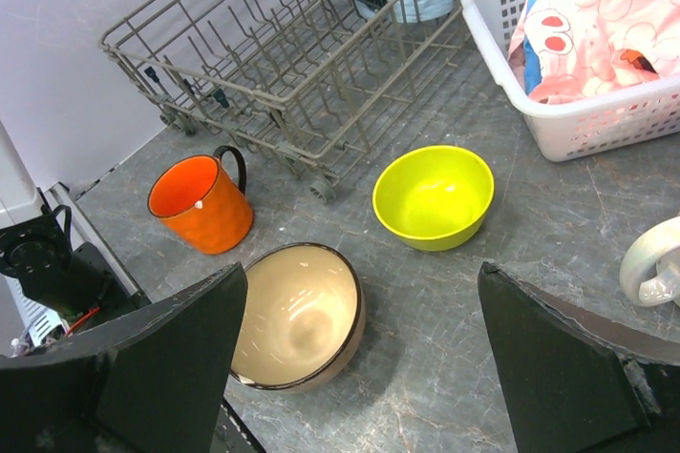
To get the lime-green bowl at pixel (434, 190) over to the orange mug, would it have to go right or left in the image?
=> Left
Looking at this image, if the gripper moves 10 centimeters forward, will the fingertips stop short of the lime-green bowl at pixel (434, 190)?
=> Yep
